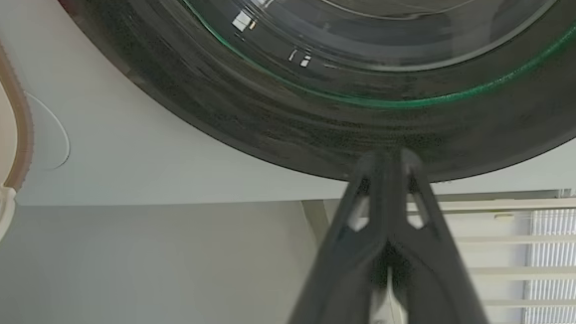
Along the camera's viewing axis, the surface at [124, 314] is 86.2 cm out.
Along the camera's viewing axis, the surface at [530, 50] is 34.0 cm out.
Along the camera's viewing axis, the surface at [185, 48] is 39.4 cm out.
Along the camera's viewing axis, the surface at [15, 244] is 66.7 cm out.
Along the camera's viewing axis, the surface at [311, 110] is 41.1 cm out.
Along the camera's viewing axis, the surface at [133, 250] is 88.9 cm out.
